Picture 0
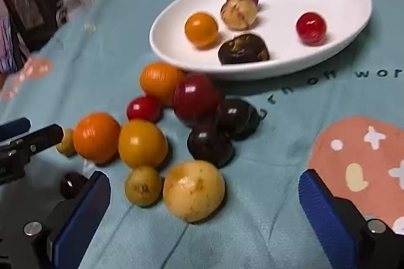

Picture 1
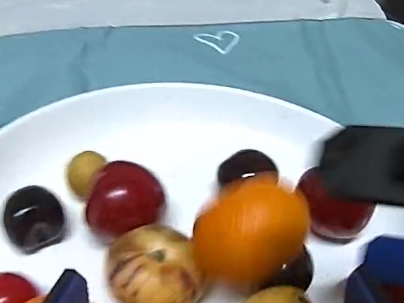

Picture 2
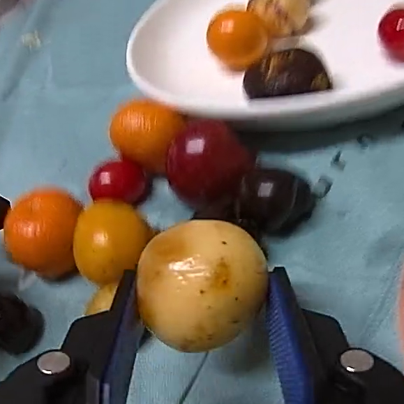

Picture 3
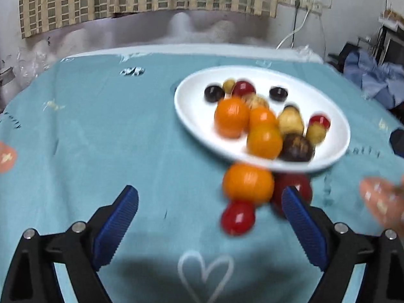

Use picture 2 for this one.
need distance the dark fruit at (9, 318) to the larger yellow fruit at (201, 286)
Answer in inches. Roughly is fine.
I'd say 5 in.
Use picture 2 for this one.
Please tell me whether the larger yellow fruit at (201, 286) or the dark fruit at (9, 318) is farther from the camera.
The dark fruit lies farther out.
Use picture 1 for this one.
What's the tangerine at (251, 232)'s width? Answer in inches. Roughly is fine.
Around 2 in, I'd say.
